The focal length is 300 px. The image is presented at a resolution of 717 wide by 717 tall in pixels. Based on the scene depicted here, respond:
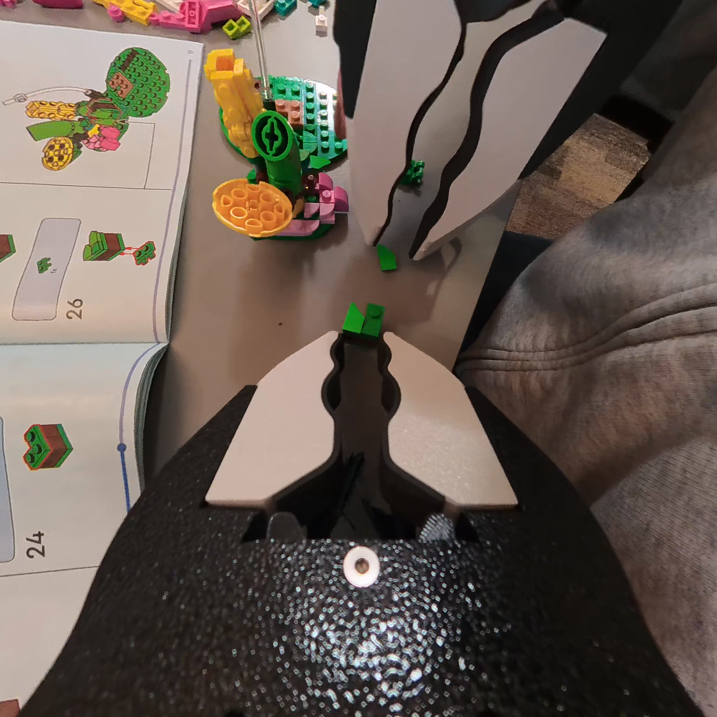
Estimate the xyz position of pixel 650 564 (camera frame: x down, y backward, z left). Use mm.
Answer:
(64, -93, -91)

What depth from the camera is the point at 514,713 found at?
3.7 centimetres

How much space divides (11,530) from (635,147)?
1964 mm

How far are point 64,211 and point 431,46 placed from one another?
0.180m

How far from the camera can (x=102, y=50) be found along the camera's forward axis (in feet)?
0.586

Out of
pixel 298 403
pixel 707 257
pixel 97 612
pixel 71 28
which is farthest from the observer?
pixel 71 28

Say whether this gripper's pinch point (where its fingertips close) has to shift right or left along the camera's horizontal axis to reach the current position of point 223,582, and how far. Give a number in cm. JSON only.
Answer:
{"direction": "left", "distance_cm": 2.2}

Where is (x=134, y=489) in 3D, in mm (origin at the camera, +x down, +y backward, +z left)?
(50, -115, 86)

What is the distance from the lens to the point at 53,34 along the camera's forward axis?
17.7cm

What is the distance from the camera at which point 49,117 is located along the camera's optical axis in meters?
0.163

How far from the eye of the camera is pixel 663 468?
0.099 metres

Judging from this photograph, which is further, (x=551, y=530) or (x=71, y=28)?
(x=71, y=28)

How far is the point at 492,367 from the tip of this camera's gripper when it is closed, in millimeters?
120

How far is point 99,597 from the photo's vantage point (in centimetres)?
4.9

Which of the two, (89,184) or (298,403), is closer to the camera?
(298,403)

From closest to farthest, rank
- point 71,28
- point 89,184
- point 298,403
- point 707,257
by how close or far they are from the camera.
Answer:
point 298,403
point 707,257
point 89,184
point 71,28

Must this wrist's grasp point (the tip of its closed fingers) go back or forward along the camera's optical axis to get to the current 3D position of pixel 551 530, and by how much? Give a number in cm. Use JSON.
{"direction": "back", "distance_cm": 8.5}

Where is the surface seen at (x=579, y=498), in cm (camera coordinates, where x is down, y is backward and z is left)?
(3.0, -6.4, -4.7)

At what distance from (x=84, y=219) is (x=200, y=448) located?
0.505 feet

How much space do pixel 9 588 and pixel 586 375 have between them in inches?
9.92

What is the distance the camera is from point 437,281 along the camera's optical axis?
16.8cm

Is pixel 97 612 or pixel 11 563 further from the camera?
pixel 11 563

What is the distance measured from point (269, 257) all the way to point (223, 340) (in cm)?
5.0

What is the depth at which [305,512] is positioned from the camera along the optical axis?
0.071m

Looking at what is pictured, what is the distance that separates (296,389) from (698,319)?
13.2 centimetres

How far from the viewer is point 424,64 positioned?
0.094 meters

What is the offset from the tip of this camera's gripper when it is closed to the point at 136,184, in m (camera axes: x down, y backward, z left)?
(-0.082, -0.015, 0.118)
